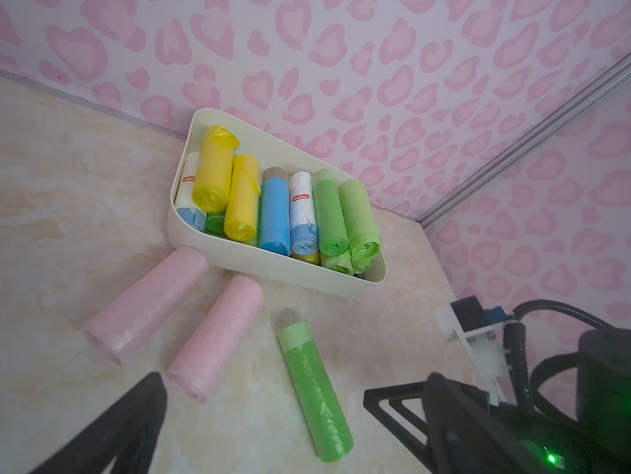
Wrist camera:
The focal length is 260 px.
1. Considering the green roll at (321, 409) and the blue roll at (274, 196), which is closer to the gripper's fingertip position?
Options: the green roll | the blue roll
the green roll
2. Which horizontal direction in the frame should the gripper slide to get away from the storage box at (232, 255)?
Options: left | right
right
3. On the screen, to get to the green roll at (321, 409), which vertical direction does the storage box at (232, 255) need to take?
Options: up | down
down
